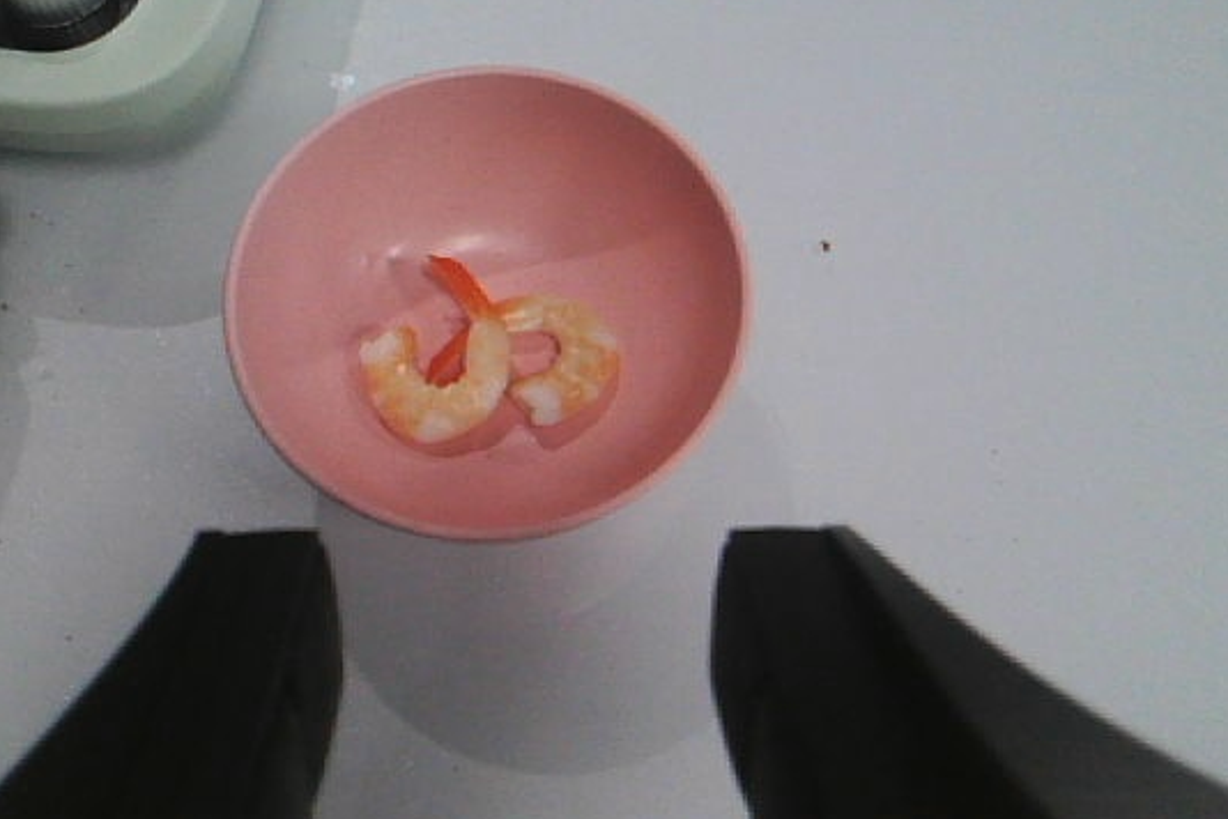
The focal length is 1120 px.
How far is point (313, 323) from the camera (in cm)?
31.2
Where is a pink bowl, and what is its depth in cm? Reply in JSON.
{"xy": [534, 175], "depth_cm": 33.4}
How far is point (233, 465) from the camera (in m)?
0.330
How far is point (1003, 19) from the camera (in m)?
0.394
